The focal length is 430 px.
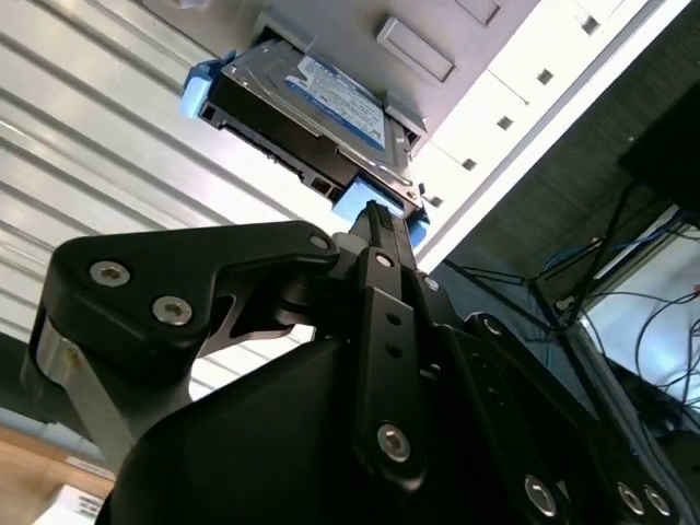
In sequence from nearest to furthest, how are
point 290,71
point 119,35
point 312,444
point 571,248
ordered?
point 312,444 < point 290,71 < point 119,35 < point 571,248

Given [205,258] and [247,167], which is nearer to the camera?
[205,258]

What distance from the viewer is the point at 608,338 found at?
1.29 metres

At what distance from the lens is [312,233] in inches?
4.58

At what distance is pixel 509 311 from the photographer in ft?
4.71

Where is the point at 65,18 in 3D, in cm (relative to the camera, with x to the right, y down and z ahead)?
(-19.4, -16.6, 29.3)

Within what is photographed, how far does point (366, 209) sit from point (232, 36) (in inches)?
8.16

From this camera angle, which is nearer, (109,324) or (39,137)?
(109,324)

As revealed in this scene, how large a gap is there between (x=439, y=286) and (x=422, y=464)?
0.07 m

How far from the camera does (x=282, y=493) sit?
5.8 cm

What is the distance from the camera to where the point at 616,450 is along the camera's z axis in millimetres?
90

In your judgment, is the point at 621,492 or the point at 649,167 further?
the point at 649,167

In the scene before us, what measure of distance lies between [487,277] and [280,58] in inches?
45.90

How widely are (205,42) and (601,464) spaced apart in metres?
0.32

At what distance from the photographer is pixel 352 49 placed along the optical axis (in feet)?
0.95

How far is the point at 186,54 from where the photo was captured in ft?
0.99

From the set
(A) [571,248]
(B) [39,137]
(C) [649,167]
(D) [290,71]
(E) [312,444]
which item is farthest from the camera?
(A) [571,248]

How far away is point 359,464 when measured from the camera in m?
0.06

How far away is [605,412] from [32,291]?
1057mm

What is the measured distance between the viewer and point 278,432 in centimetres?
6.6

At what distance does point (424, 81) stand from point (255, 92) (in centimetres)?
16.6

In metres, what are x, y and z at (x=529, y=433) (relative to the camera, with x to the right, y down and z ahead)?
(0.033, 0.032, 0.078)

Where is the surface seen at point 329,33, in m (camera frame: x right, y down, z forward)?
(-0.013, -0.150, 0.284)
